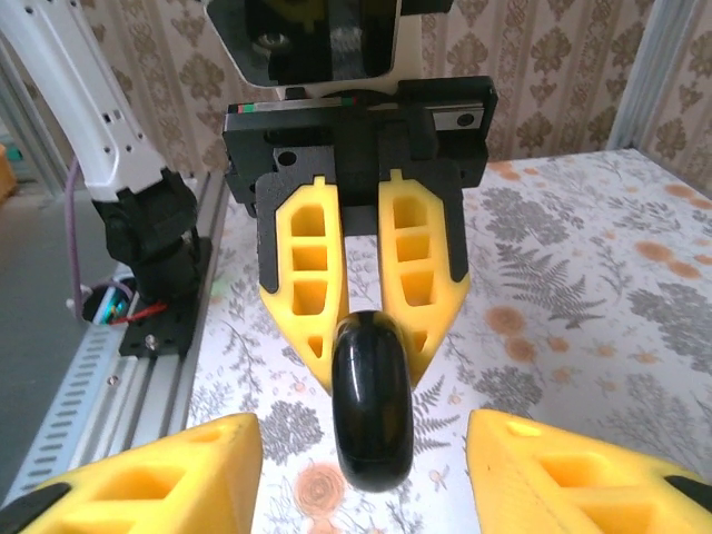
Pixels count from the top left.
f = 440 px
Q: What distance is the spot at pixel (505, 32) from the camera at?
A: 689 millimeters
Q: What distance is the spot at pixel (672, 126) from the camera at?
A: 733 millimeters
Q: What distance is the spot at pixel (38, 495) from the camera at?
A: 61 millimeters
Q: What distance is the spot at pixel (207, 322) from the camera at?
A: 480 millimeters
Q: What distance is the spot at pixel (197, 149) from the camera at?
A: 740 millimeters
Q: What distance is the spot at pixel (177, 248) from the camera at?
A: 461 millimeters
